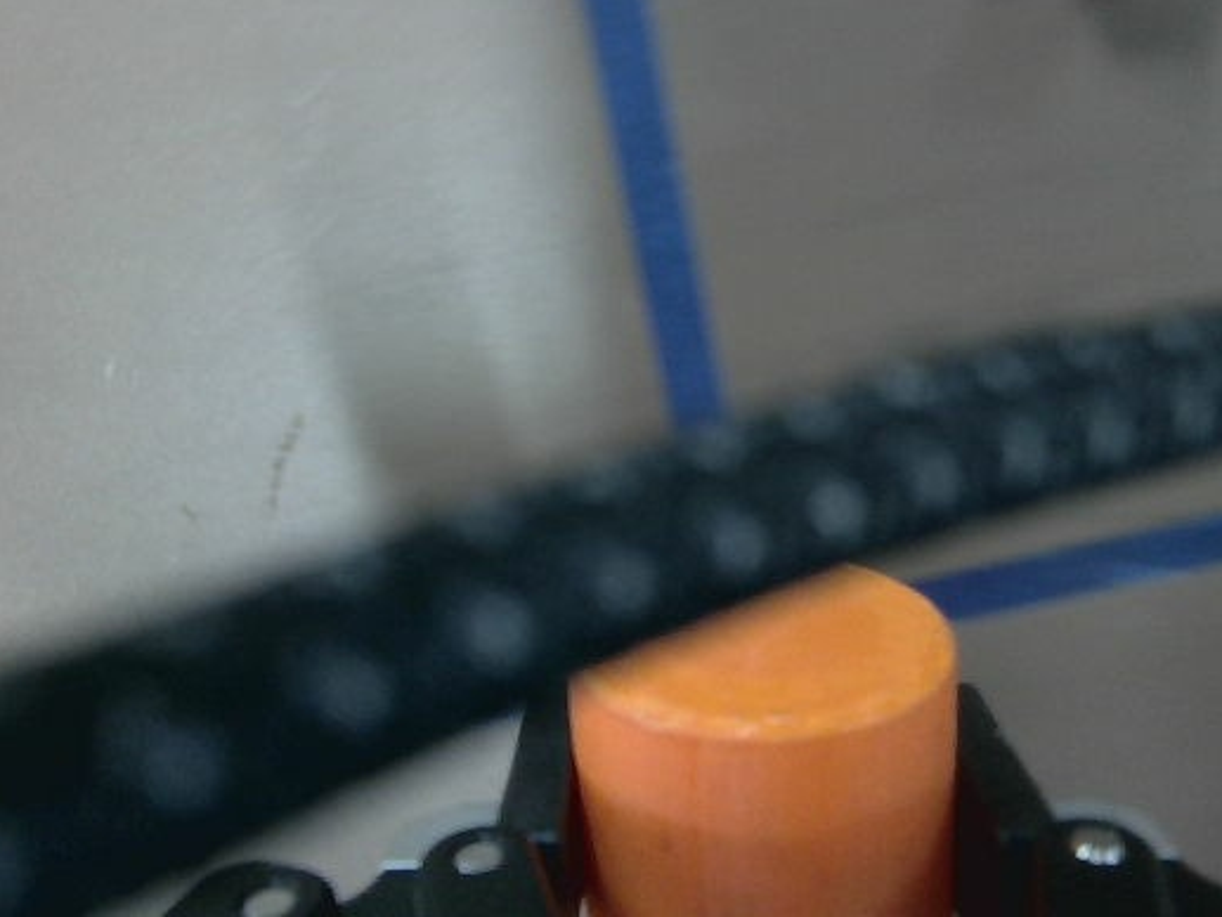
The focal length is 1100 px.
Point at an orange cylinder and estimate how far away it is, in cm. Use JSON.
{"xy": [767, 752], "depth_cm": 10.8}
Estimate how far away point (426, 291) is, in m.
0.183
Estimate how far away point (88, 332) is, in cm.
18.1
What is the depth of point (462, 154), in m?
0.179
